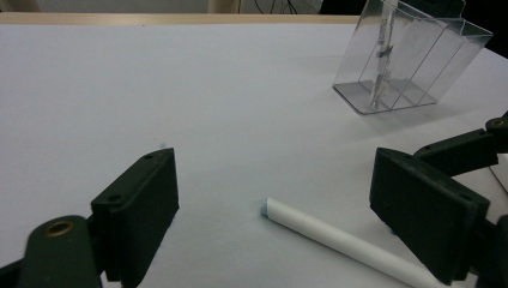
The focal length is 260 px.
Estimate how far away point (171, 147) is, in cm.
20.5
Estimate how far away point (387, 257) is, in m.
0.157
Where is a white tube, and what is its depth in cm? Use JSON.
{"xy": [313, 228], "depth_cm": 16.4}
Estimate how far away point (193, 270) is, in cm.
14.3
